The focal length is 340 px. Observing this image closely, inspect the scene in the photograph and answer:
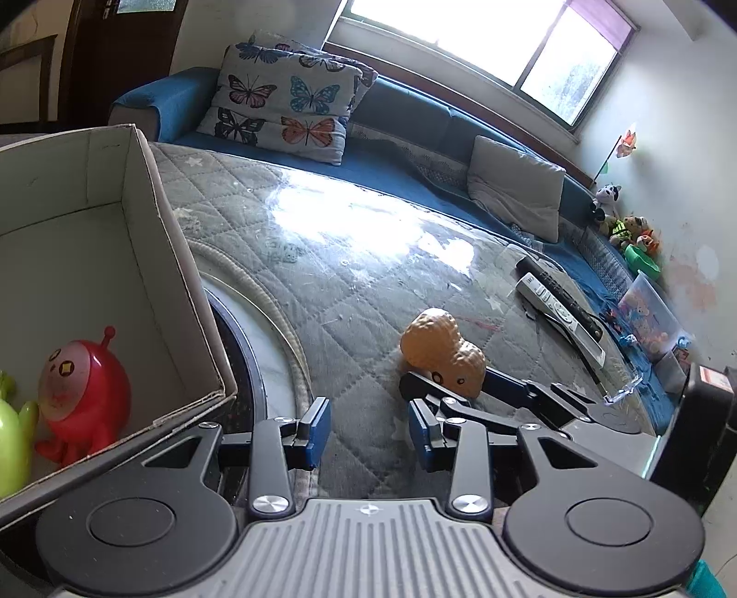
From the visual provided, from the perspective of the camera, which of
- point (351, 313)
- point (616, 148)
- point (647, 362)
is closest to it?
point (351, 313)

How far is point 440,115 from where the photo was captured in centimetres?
147.4

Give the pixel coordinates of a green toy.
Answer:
[11,441]

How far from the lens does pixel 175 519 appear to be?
0.166 feet

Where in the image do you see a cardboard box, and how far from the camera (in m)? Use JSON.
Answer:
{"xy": [184, 275], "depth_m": 0.131}

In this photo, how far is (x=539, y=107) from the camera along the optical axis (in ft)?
6.711

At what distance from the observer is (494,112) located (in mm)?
1858

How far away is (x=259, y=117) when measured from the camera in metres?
1.130

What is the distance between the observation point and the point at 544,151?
1.998 metres

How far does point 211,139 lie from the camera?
1.064 m

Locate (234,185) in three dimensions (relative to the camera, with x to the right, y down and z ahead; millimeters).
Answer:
(-146, -149, 325)

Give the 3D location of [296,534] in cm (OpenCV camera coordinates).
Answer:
(-1.4, 3.9, 5.3)

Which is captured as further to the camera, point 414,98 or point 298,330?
point 414,98

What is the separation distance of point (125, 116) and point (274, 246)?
1.020m

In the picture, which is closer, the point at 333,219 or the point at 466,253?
the point at 333,219

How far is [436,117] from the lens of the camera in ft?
4.867

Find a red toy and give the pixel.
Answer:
(78,391)

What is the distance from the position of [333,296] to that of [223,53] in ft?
5.905

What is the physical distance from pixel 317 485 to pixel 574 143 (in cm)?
307.3

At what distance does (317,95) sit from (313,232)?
1206 mm
